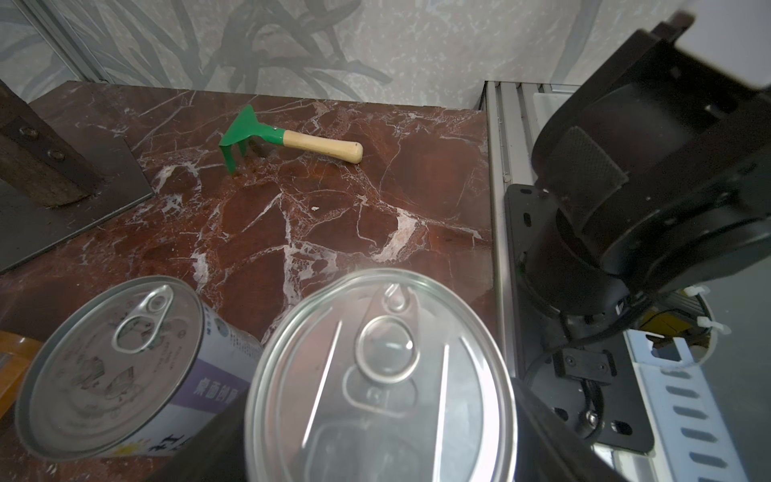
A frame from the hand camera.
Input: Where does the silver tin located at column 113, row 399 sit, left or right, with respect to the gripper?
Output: Left
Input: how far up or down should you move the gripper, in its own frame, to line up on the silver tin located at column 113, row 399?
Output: Down by 0.022 m
